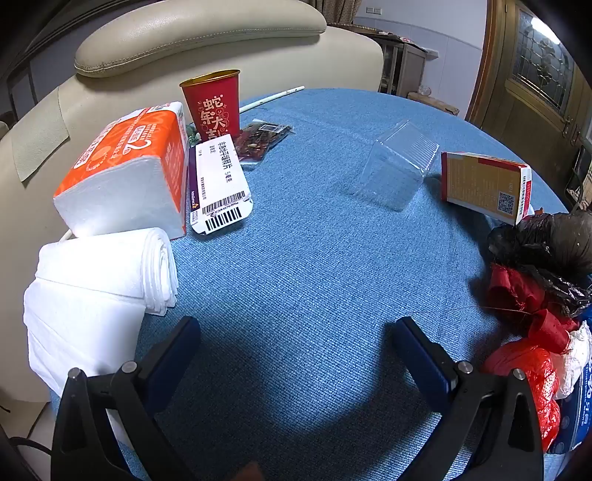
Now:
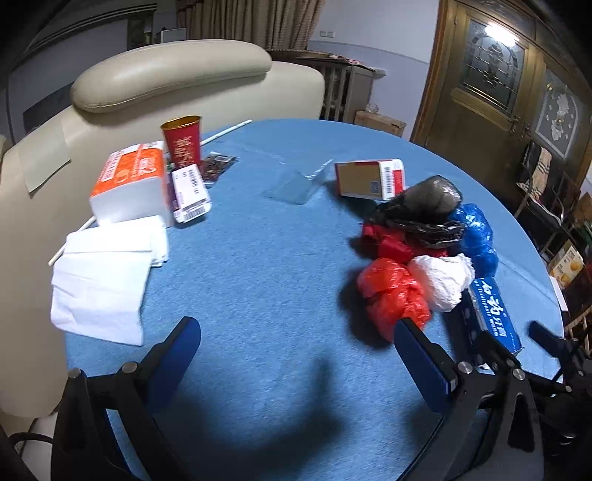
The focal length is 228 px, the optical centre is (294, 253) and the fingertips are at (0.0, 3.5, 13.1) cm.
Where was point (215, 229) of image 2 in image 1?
[260, 249]
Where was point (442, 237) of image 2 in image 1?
[579, 303]
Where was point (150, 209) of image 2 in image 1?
[147, 211]
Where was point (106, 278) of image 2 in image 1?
[78, 340]
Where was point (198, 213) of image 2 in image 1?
[230, 219]
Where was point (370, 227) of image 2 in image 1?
[506, 272]
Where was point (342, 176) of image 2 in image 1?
[453, 174]
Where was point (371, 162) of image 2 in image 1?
[505, 163]
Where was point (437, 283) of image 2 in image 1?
[569, 376]
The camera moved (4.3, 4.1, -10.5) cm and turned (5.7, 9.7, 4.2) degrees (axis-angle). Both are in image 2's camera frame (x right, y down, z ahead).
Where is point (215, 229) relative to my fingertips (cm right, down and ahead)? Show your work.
In image 1: (260, 249)
Lens distortion: small
With the camera's turn undone = (260, 249) rotated by (-5.7, -9.7, -4.2) degrees = (220, 276)
Disparity in y = 276 − 229 = 47 px
Pixels from centre = 276 − 253 = 23 px
Depth = (focal length × move down − pixels from centre × move ahead) ÷ disparity = (228 × 4.1 − 23 × (-10.5)) ÷ 47 = (934.8 − (-241.5)) ÷ 47 = 1176.3 ÷ 47 = 25.0 cm
Right of the camera ≈ -9.1 cm
Down from the camera ≈ -2.8 cm
Offset = (right, down, depth) − fingertips = (-9.1, -2.8, 25.0) − (0.0, 3.5, 13.1) = (-9.1, -6.3, 11.9) cm
Would closing now pinch that exact spot? no
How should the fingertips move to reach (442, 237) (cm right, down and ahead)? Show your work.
In image 1: (579, 303)
Lens distortion: too large to triangulate
Depth ≈ 18.4 cm
Right of the camera ≈ 14.1 cm
Down from the camera ≈ -1.6 cm
Offset = (right, down, depth) − fingertips = (14.1, -1.6, 18.4) − (0.0, 3.5, 13.1) = (14.1, -5.1, 5.3) cm
Would closing now pinch that exact spot? no
